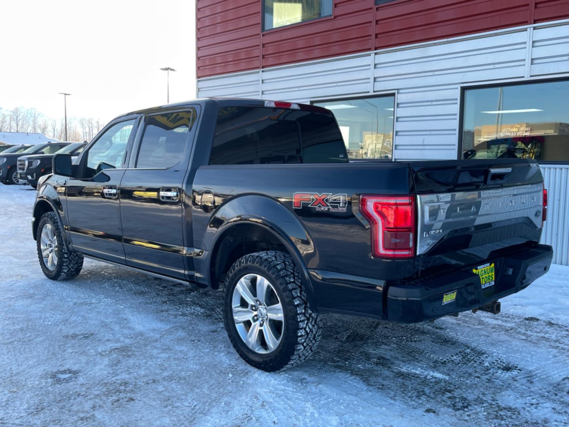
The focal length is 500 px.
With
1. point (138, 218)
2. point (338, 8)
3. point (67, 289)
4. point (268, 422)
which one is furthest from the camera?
point (338, 8)

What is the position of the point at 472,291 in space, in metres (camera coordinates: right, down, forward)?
(1.15, 0.48, 3.06)

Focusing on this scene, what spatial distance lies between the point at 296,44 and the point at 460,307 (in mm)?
7801

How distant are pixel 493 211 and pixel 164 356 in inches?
98.9

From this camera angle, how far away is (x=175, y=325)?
432 centimetres

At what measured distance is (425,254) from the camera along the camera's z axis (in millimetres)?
2824

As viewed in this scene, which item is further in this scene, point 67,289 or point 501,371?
point 67,289

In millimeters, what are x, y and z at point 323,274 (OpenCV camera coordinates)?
(241, 376, 3059)

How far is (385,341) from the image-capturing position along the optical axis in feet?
13.3

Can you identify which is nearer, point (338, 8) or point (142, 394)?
point (142, 394)

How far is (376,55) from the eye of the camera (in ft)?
27.5

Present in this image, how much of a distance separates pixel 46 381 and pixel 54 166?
2483 millimetres

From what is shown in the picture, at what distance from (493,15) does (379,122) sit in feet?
7.77

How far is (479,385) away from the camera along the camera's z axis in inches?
128

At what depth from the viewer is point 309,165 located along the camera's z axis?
313cm

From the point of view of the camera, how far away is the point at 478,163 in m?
3.08

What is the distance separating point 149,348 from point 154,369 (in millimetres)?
378

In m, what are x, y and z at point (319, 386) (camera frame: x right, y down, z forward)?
(0.22, 1.12, 3.22)

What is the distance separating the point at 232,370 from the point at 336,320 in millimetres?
1367

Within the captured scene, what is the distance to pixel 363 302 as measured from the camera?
9.50 feet

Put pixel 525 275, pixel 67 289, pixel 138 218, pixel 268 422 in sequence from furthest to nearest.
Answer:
pixel 67 289 → pixel 138 218 → pixel 525 275 → pixel 268 422

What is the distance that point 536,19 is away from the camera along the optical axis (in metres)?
6.59

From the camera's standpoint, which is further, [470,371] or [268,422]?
[470,371]
